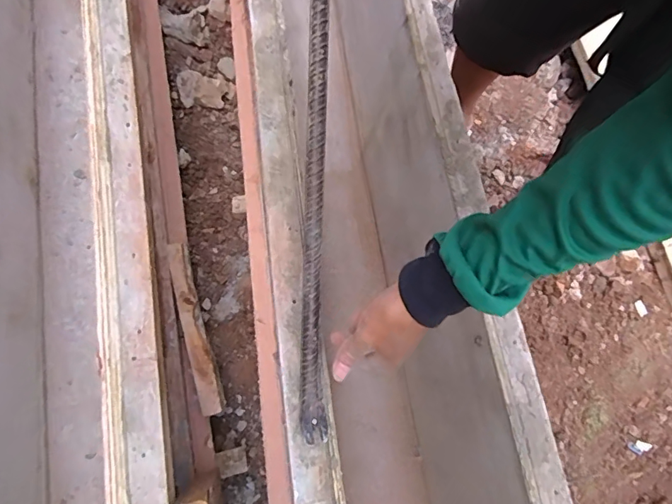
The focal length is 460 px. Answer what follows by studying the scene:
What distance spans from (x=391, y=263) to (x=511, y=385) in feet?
1.12

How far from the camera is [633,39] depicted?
1.459 ft

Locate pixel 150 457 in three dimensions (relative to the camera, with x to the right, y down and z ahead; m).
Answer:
(-0.198, 0.220, 0.488)

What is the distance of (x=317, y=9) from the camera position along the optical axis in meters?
0.47

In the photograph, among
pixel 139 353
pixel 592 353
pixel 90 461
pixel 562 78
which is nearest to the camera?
pixel 139 353

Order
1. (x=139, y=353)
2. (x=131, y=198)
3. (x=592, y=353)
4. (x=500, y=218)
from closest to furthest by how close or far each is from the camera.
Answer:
(x=500, y=218), (x=139, y=353), (x=131, y=198), (x=592, y=353)

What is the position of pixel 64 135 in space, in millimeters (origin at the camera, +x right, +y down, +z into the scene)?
(-538, -232, 905)

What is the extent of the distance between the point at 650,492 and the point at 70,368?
1.40 metres

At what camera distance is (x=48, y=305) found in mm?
776

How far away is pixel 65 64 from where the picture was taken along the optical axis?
968mm

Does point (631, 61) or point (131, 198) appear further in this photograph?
point (131, 198)

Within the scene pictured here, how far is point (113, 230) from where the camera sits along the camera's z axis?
1.832 ft

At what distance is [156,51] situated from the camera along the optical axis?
0.99 meters

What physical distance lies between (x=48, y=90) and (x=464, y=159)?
0.84 metres

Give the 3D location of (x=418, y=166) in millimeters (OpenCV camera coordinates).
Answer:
(128, -133, 712)

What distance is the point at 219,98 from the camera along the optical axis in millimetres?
1096

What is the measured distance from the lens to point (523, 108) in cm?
125.7

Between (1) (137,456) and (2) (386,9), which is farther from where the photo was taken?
(2) (386,9)

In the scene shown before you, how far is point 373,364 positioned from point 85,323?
61.5 centimetres

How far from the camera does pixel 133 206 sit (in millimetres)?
569

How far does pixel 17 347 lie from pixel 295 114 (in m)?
0.55

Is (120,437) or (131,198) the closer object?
(120,437)

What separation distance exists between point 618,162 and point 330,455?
1.193ft
